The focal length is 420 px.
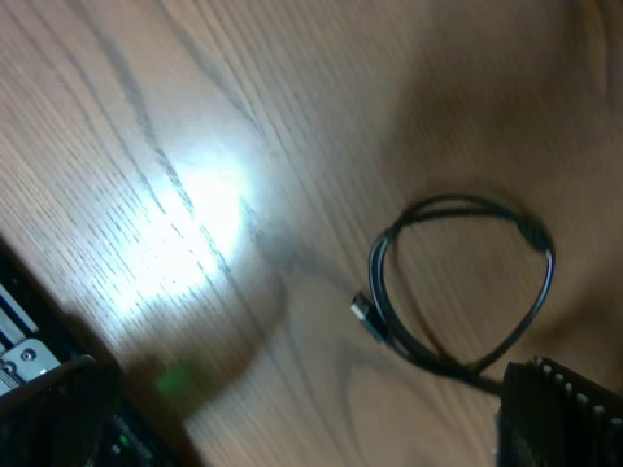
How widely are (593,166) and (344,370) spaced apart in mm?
210

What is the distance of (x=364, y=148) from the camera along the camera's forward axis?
0.857 feet

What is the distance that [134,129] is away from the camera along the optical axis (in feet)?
0.886

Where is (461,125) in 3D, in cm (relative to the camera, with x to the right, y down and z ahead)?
(9.0, -6.5, 25.3)

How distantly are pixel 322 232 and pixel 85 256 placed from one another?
6.69 inches

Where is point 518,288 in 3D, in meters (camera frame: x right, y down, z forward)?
(0.137, 0.037, 0.278)

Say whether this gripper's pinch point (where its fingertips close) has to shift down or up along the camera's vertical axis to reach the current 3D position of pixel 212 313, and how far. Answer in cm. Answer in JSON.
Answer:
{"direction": "down", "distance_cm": 2.3}

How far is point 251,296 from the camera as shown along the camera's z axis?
0.970 ft

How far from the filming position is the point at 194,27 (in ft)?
0.821

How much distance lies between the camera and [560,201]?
0.260 metres

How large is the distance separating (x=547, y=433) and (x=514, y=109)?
21.8 centimetres

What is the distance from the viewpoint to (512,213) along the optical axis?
0.264 m

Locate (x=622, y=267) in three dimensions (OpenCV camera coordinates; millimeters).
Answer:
(200, 22, 268)

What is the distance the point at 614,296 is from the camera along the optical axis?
0.274 meters

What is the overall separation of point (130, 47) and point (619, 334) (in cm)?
36.8

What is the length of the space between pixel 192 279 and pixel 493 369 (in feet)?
0.726

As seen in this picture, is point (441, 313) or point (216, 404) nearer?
point (441, 313)

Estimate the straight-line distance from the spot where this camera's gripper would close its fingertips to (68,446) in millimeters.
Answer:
48

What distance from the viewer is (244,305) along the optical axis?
0.298 meters

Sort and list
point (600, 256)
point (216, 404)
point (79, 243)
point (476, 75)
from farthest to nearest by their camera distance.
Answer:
point (216, 404), point (79, 243), point (600, 256), point (476, 75)

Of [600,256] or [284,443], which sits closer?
[600,256]

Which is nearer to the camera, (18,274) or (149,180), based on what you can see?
(149,180)

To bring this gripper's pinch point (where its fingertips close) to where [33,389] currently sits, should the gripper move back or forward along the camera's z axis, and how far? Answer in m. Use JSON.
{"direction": "back", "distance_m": 0.024}

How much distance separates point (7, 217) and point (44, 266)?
4.2 cm

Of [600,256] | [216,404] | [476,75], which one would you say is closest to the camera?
[476,75]

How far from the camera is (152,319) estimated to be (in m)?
0.308

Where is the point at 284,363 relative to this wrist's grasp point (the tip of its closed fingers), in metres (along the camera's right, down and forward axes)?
(-0.019, 0.062, 0.213)
